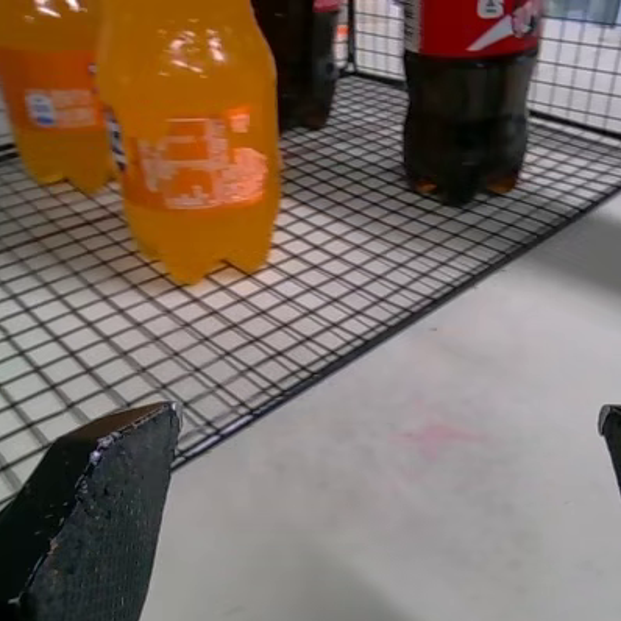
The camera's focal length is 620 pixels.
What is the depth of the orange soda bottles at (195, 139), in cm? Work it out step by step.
True size ~ 5.4 cm
Opposite edges: (122, 144), (278, 135)
Size in pixels = sqrt((278 - 122)**2 + (144 - 135)**2) = 156 px
Depth = focal length * true size / size in pixels = 620 * 5.4 / 156 = 21.5 cm
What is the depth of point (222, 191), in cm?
21.6
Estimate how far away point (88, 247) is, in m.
0.27
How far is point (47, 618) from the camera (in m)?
0.06
